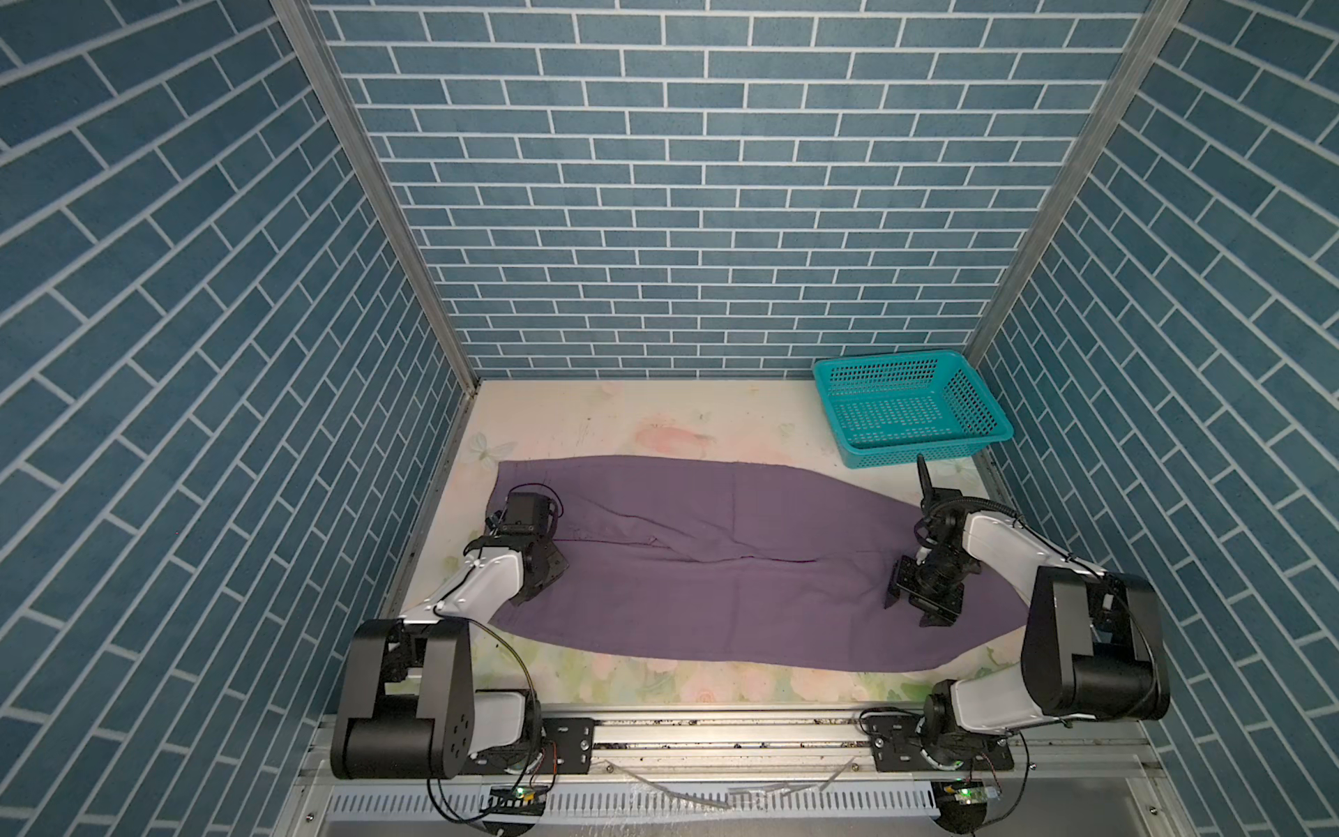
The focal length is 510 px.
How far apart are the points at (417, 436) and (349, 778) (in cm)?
73.6
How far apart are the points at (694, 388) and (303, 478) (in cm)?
77.1
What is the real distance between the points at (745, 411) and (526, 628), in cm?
63.0
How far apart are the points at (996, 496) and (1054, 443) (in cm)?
17.2
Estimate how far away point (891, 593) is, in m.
0.814
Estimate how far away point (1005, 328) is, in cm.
110.4
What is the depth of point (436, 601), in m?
0.503
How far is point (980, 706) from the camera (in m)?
0.604
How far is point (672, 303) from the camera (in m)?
1.105
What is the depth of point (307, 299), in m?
0.746
